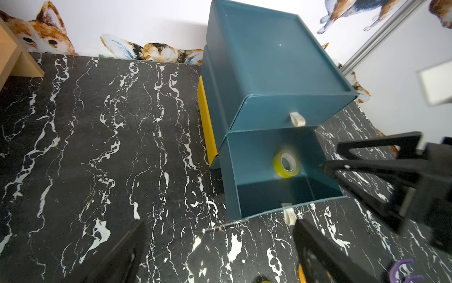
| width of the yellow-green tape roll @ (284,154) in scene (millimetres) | 52 |
